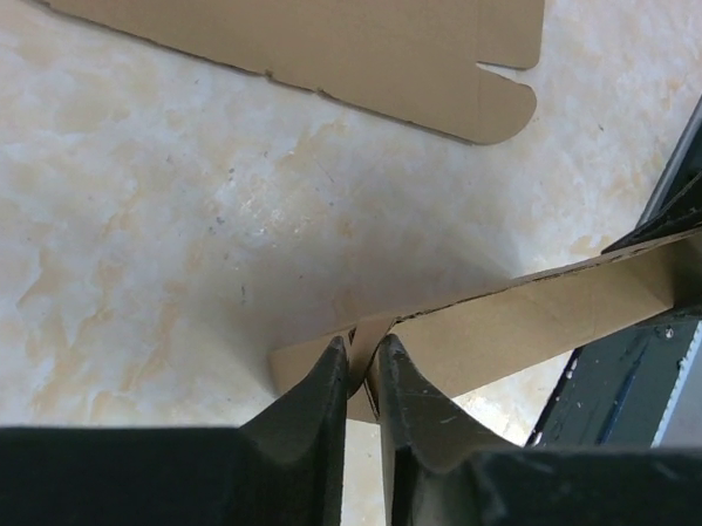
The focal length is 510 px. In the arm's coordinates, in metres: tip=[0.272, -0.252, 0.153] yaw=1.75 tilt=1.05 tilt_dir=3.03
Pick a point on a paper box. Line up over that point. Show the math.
Paper box: at (476, 339)
Spot straight below the gripper: (248, 342)
Error right in the picture ~ 0.042 m
Error up in the picture ~ 0.003 m
Picture right, in the arm's axes = (cos(yaw), sin(yaw)) = (cos(1.75), sin(1.75)) = (-0.178, 0.984)
Picture up, in the arm's axes = (-sin(yaw), cos(yaw)) = (-0.984, -0.178)
Move = error right * picture right + error up * picture up = 0.042 * (-0.178, 0.984) + 0.003 * (-0.984, -0.178) = (-0.010, 0.041) m
New position = tip + move = (0.272, -0.252) + (-0.010, 0.041) = (0.262, -0.211) m
Length of the move = sqrt((-0.010)**2 + 0.041**2) = 0.042 m
Lined up before moving (within 0.02 m)? 0.042 >= 0.02, so no
